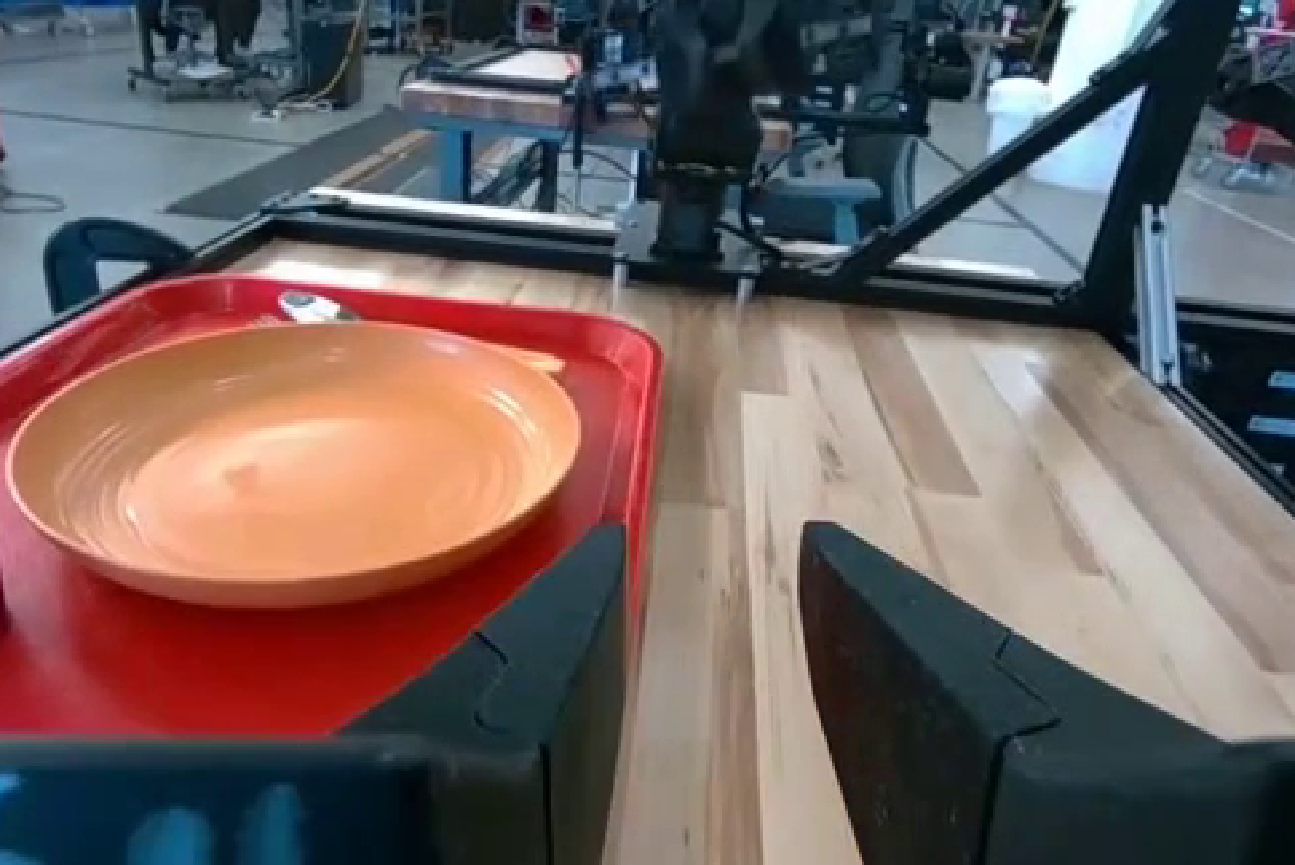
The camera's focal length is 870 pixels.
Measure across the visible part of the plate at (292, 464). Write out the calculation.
Actual size: about 23.3 cm
Edges: (9, 476), (573, 456)
Size in pixels = sqrt((573 - 9)^2 + (476 - 456)^2) = 564 px
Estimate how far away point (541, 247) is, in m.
0.764
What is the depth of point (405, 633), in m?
0.340
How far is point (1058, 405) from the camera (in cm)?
60.2
